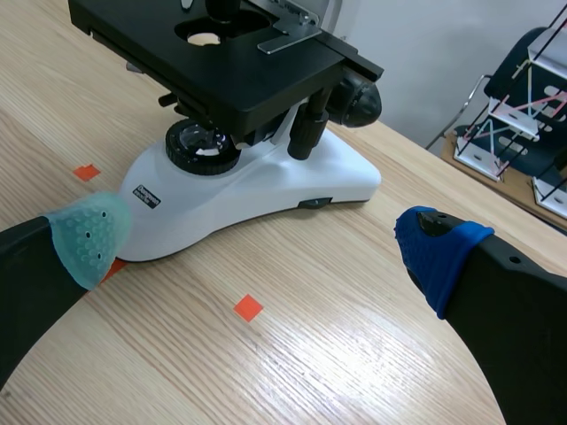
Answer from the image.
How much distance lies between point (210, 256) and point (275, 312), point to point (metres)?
roughly 0.080 meters

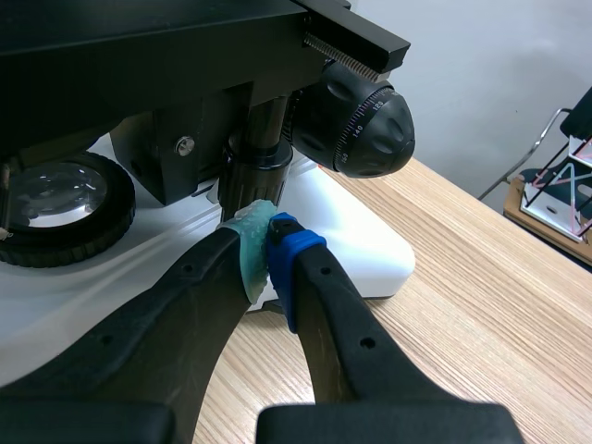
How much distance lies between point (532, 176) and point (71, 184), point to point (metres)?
roughly 1.129 meters

